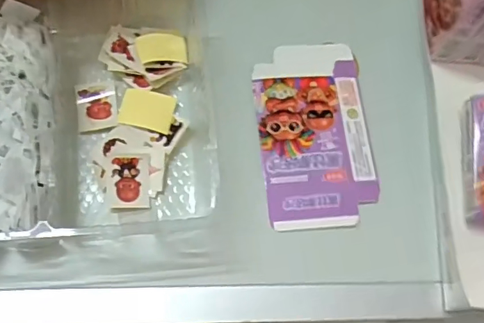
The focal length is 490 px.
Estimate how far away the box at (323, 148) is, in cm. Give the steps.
Opposite edges: (303, 45), (325, 228)
True size ≈ 13.9 cm
Size in pixels = √((325 - 303)² + (228 - 45)²) = 184 px
Depth = focal length · true size / size in pixels = 490 · 13.9 / 184 = 37.0 cm
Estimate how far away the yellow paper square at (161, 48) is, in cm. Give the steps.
Opposite edges: (135, 49), (187, 48)
True size ≈ 4.1 cm
Size in pixels = √((187 - 135)² + (49 - 48)²) = 52 px
Depth = focal length · true size / size in pixels = 490 · 4.1 / 52 = 38.6 cm
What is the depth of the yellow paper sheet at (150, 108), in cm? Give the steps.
Opposite edges: (120, 105), (173, 118)
True size ≈ 4.1 cm
Size in pixels = √((173 - 120)² + (118 - 105)²) = 55 px
Depth = focal length · true size / size in pixels = 490 · 4.1 / 55 = 36.5 cm
